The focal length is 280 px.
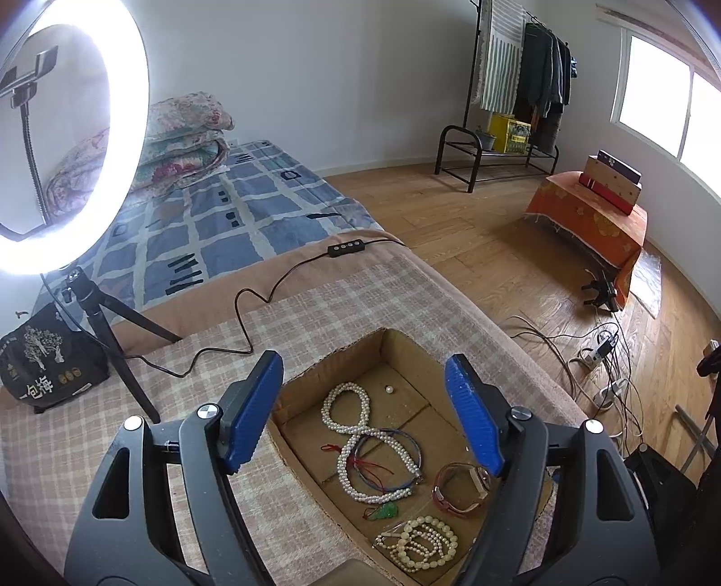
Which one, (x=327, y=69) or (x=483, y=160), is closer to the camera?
(x=327, y=69)

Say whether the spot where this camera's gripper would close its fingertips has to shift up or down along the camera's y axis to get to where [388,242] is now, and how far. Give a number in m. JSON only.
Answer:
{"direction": "up", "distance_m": 0.117}

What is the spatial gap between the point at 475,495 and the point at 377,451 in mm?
120

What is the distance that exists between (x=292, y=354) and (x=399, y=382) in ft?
0.46

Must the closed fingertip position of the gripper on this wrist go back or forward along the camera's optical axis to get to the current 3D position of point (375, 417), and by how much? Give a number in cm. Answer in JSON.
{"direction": "forward", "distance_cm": 14.9}

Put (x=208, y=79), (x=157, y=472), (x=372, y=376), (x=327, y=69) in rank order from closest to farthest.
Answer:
(x=157, y=472), (x=372, y=376), (x=208, y=79), (x=327, y=69)

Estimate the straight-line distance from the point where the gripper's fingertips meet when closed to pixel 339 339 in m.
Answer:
0.24

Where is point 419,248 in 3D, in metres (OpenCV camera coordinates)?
(0.240, -0.144, 1.117)

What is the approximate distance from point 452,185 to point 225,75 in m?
1.50

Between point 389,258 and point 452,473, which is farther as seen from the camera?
point 389,258

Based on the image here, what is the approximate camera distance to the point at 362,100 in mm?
1419

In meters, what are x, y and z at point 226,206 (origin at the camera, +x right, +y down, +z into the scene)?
(-0.369, -0.212, 0.677)

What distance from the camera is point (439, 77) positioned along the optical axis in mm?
1519

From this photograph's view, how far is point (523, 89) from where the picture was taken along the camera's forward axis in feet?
4.55

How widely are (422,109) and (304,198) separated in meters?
1.49

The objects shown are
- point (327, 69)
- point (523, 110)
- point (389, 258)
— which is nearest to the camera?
point (389, 258)

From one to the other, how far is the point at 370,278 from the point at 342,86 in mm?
1410

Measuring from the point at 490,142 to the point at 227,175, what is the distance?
1640mm

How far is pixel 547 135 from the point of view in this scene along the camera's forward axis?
1665 mm

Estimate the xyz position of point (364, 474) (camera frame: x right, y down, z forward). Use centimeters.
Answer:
(0.3, 19.2, 23.3)

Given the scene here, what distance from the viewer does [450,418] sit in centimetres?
27.4

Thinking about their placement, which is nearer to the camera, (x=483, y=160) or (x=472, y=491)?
(x=472, y=491)

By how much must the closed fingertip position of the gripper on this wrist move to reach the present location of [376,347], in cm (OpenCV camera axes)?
(1.7, 3.8, 18.2)

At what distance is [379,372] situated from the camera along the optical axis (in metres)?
0.32

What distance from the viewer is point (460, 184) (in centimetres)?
170.6

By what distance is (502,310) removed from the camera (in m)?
0.88

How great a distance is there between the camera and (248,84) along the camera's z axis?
1.04 metres
